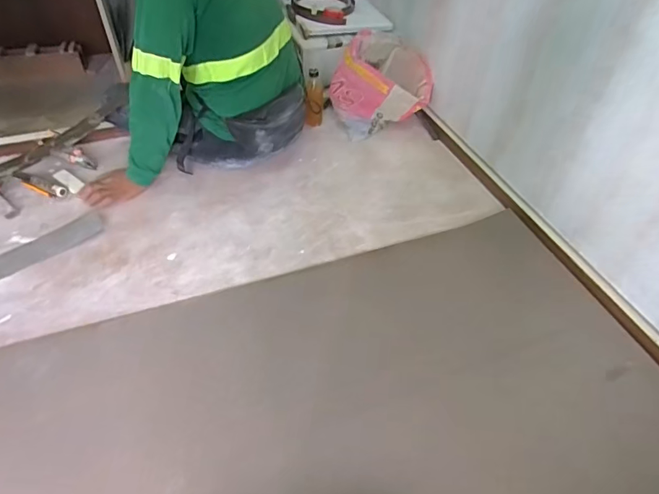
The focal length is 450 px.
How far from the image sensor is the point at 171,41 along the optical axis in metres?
0.97

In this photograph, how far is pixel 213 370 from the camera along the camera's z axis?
36.38 inches

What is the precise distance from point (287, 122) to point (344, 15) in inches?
23.55

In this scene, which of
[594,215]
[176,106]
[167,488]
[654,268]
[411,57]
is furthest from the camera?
[411,57]

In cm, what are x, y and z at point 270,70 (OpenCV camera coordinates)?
(-14.9, -44.3, 112.1)

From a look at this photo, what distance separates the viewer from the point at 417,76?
1422mm

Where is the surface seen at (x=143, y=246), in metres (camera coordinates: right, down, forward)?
(-0.455, -0.002, 1.093)

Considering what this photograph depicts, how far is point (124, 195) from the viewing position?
1178 millimetres

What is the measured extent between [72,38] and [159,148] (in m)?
1.67

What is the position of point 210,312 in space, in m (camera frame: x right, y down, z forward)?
(-0.264, 0.145, 0.987)

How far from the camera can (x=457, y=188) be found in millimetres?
1270

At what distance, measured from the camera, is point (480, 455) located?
79.5 centimetres

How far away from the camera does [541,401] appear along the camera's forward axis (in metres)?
0.85

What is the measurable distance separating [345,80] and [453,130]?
380 millimetres

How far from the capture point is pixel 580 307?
932 mm

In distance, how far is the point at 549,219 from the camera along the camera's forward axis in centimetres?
110.1

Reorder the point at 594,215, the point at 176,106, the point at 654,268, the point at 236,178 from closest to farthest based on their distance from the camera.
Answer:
the point at 654,268, the point at 594,215, the point at 176,106, the point at 236,178

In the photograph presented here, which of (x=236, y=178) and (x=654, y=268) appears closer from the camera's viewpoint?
(x=654, y=268)

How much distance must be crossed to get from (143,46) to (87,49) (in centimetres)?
173.6

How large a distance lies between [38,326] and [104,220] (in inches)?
12.14

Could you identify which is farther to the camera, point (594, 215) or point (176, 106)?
point (176, 106)

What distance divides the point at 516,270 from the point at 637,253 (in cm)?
23.2

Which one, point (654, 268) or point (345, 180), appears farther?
point (345, 180)
